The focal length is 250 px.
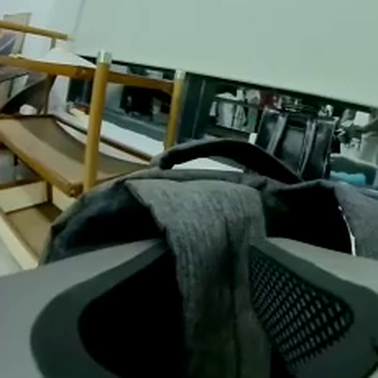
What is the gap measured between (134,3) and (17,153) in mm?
973

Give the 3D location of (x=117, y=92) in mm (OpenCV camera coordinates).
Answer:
(-580, -728, 1828)

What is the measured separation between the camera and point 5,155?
155.3 cm

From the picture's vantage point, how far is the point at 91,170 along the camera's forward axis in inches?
17.38

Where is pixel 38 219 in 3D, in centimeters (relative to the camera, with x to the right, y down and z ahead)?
(-60.3, 14.8, 97.6)

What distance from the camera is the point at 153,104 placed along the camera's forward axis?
1.81 m

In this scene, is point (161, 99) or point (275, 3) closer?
point (275, 3)

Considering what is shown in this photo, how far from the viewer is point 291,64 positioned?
0.74 meters

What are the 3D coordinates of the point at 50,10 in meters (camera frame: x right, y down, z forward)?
(-0.874, -0.985, 1.134)

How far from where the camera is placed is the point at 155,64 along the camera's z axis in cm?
104.3

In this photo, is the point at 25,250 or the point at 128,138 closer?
the point at 25,250

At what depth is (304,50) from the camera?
69.7cm

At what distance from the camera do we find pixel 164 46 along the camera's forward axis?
991mm

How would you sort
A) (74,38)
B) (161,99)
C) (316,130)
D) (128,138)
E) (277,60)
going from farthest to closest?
(161,99)
(74,38)
(128,138)
(277,60)
(316,130)

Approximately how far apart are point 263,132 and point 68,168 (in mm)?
578

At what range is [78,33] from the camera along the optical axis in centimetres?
130.9

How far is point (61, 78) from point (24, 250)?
116.7cm

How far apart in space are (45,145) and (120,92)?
4.431 feet

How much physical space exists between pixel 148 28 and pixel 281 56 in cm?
67.4

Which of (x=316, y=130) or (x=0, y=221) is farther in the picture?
(x=0, y=221)

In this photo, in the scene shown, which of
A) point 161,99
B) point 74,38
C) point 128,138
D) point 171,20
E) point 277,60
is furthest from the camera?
point 161,99

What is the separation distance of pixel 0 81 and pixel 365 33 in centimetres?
177.6

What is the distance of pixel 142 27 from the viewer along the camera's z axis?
3.397ft
